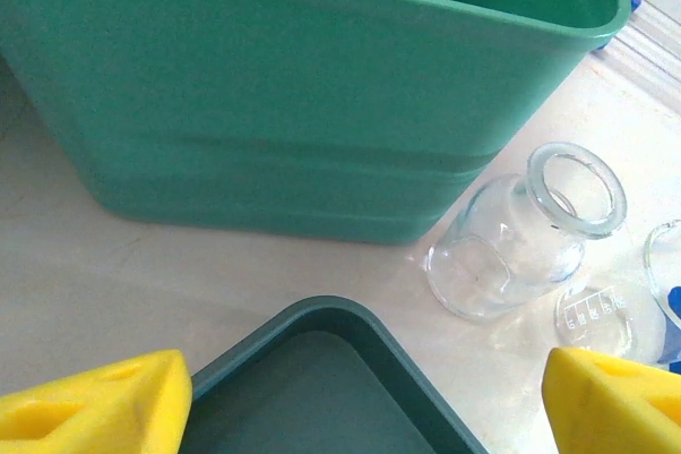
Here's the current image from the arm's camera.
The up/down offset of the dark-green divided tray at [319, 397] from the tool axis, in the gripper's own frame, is 5.9 cm down.
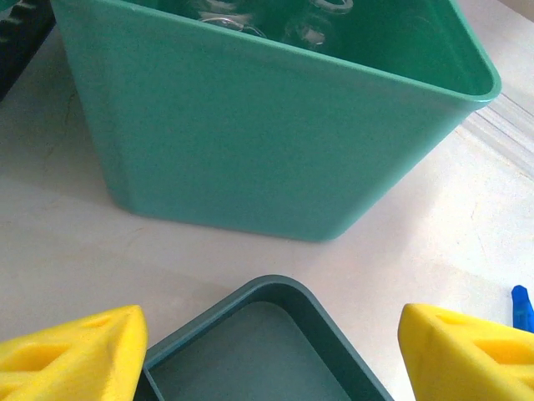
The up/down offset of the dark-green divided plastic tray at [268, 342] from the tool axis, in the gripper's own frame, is 6.4 cm down.
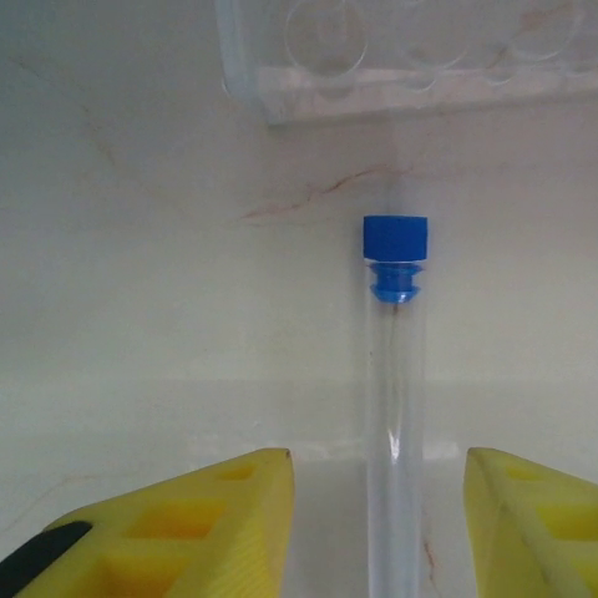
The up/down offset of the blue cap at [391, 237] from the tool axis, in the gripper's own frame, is 3.4 cm up.
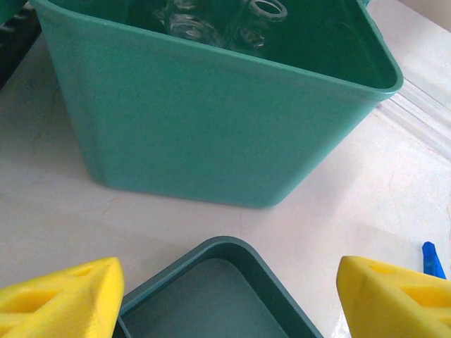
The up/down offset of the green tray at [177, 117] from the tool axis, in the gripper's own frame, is 3.9 cm up.
